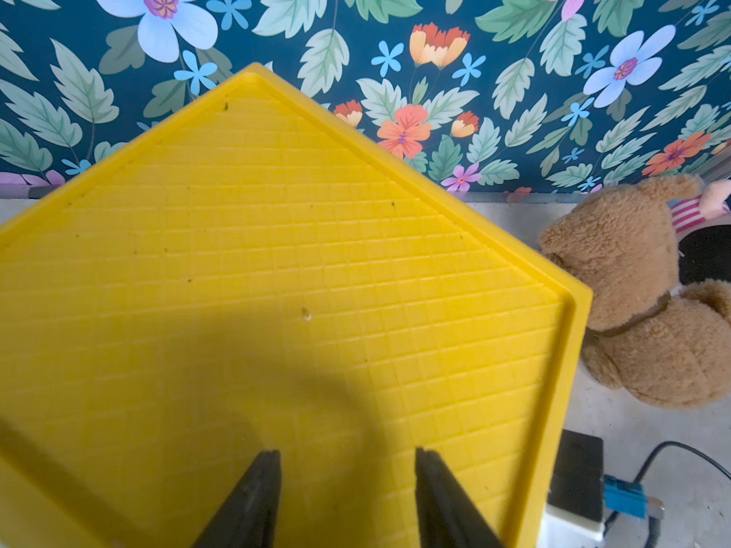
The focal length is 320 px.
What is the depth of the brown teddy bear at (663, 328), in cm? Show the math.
Real size ≈ 23.3 cm
Edge pixels: (611, 188), (693, 407)
Apparent size = sqrt((693 - 611)^2 + (407 - 188)^2) = 234 px
Depth = focal length * real size / apparent size = 320 * 23.3 / 234 = 31.9 cm
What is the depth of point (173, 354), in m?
0.107
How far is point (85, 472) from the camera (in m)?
0.088
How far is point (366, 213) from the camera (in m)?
0.146
